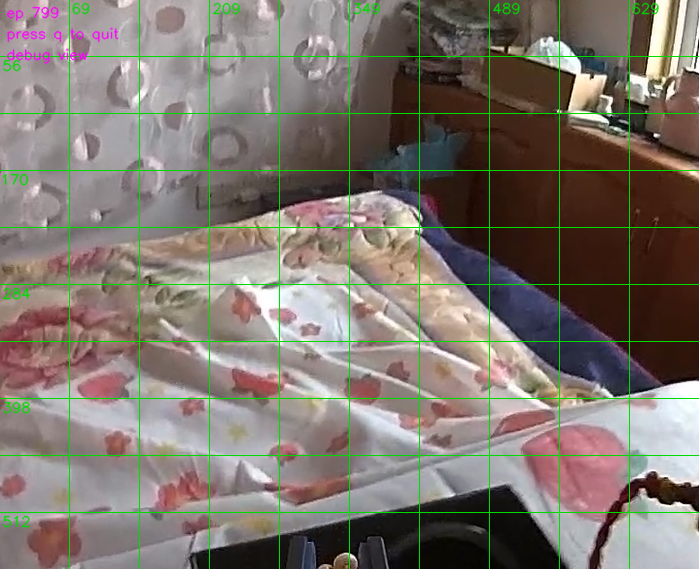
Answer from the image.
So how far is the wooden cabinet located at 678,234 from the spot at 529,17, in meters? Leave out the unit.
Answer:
1.03
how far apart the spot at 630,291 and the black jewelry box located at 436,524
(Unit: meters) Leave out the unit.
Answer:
1.44
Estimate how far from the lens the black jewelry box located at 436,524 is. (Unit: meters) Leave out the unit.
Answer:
0.21
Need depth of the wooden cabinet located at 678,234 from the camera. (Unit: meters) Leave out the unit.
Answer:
1.31
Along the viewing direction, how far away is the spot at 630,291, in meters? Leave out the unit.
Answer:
1.46
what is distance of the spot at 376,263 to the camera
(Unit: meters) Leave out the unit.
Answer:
1.16
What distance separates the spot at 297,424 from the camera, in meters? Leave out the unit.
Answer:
0.71
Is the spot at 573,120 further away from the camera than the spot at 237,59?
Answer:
no
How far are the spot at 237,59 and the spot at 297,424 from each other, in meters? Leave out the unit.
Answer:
1.51
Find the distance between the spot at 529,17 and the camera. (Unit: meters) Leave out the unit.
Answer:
1.91
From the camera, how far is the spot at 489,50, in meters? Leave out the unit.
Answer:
1.78
